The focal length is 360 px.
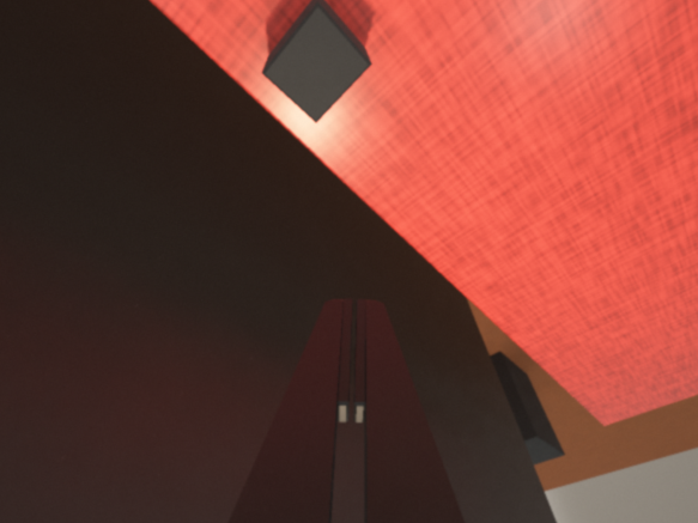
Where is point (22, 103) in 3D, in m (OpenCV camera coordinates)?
(-0.252, -0.122, 0.285)

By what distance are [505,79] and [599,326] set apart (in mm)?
351

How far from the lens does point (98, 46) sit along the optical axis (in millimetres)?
393

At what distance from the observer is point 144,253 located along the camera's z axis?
296 millimetres

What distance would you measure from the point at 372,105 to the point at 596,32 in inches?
5.73

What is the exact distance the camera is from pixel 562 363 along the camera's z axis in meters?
0.495

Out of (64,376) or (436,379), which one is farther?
(436,379)

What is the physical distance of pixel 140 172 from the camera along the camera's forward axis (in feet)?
1.114

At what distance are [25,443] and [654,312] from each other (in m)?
0.583

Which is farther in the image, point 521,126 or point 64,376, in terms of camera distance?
point 521,126

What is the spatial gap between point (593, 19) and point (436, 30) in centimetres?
9.7

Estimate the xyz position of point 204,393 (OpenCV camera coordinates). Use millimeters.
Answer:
(-106, 96, 269)

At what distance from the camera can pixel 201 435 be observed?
0.252m

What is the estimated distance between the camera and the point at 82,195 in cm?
28.1

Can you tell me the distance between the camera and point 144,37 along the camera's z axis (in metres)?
0.472

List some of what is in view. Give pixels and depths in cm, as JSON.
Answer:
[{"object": "block", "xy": [316, 60], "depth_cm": 18.9}]

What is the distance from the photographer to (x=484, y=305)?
39.8 centimetres
